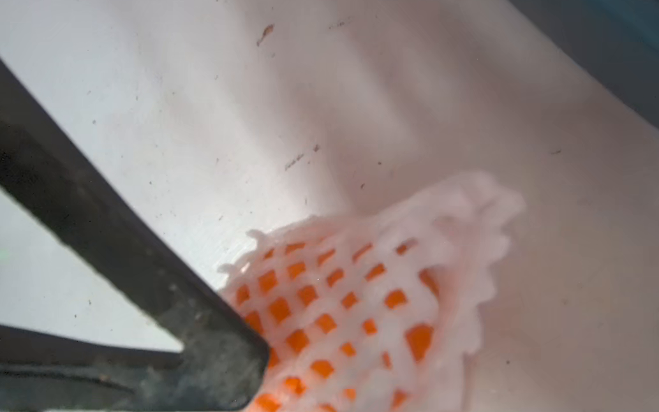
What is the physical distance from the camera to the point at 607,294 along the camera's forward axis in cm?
12.4

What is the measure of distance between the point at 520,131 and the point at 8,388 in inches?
5.87

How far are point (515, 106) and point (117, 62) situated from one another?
0.659 ft

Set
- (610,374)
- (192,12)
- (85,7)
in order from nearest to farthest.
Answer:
(610,374) < (192,12) < (85,7)

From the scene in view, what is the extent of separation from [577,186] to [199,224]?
154 mm

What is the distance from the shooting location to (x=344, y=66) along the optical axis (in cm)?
17.7

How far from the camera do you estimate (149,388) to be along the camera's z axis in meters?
0.092

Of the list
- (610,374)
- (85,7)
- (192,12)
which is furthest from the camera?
(85,7)

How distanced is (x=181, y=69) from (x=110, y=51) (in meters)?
0.053

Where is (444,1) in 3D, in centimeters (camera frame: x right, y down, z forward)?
(4.3, -6.9, 16.1)

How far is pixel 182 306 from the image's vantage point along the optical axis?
9.0 centimetres

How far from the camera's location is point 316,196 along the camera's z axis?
0.174 metres

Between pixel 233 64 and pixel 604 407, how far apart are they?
18.9 cm

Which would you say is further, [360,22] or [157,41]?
[157,41]

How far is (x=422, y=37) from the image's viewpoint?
16.3 centimetres

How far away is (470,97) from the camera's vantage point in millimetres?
151

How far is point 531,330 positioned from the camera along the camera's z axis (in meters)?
0.133

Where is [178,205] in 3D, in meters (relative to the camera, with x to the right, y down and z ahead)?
(-0.069, 0.000, 0.207)

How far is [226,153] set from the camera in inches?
7.78

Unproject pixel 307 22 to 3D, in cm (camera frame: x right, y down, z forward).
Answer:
(-0.8, -7.1, 18.7)

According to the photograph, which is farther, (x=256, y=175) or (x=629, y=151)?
(x=256, y=175)

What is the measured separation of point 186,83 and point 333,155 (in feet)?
0.288

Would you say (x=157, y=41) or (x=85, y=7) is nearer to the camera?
(x=157, y=41)
